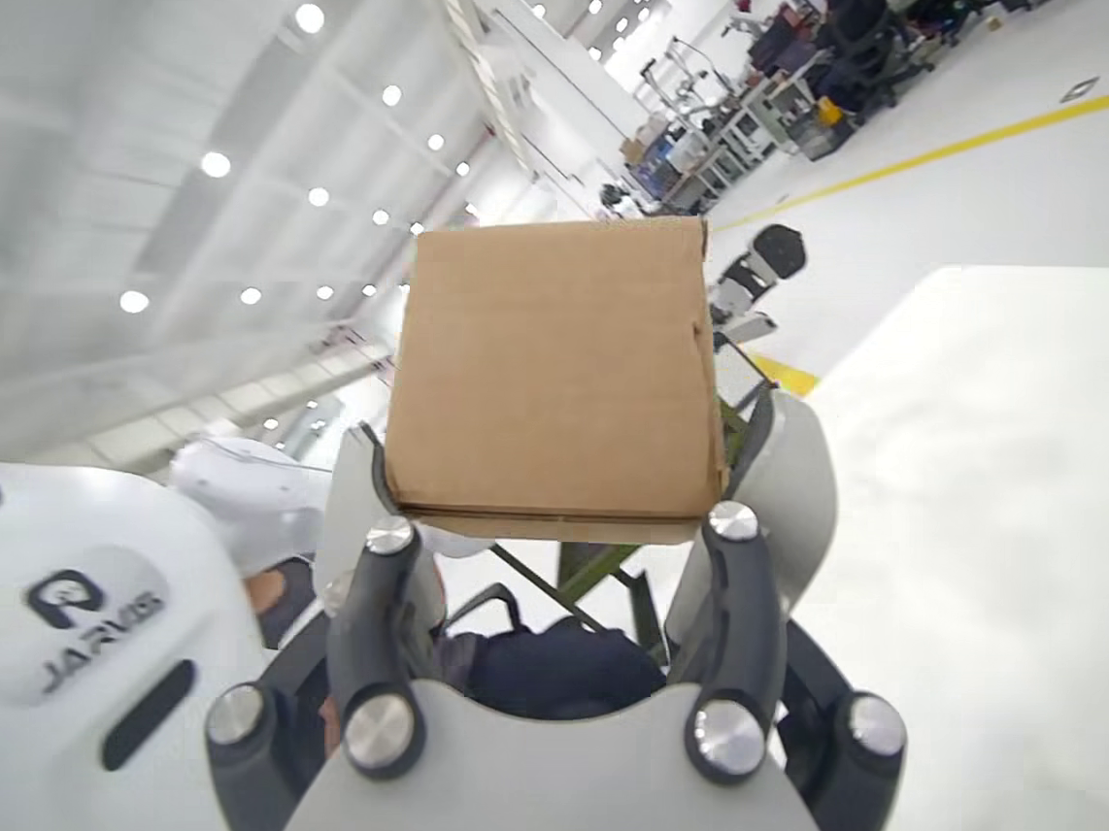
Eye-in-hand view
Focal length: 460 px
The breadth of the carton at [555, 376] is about 7.8 cm.
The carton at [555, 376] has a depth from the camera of 11.1 cm.
